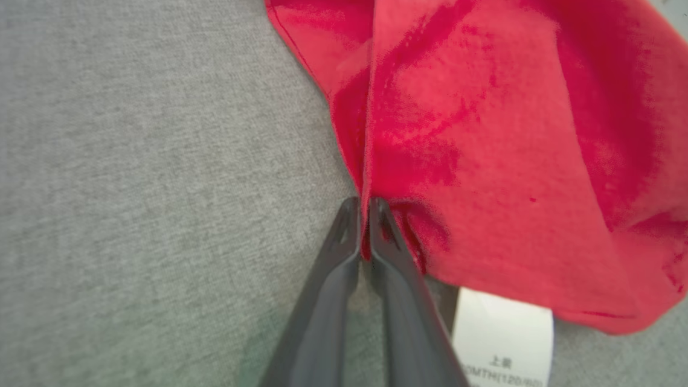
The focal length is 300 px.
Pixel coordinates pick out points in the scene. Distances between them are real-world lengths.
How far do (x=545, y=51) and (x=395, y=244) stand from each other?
0.319 ft

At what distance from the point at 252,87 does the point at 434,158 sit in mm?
74

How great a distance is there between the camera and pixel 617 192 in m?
0.109

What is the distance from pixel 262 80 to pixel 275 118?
19 millimetres

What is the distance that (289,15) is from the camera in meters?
0.135

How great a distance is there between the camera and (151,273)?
8.1 centimetres

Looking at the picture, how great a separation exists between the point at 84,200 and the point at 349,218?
0.077 metres

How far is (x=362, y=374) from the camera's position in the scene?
0.082 metres

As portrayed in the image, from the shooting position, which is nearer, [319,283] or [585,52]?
[319,283]

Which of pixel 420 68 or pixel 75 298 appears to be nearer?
pixel 75 298

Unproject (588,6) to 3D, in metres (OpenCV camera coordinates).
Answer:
(0.096, -0.074, 0.107)

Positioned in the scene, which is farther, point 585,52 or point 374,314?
point 585,52

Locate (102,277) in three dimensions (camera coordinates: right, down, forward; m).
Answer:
(-0.064, 0.022, 0.078)

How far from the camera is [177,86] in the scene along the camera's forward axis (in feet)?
0.354

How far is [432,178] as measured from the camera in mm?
101

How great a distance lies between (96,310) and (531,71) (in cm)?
15.8

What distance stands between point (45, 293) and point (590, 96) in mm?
194

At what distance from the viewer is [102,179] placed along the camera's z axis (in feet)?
0.291

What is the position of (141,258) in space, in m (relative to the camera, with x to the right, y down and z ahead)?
(-0.056, 0.018, 0.082)

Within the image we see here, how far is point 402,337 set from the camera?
6.0cm

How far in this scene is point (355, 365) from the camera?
0.082 meters
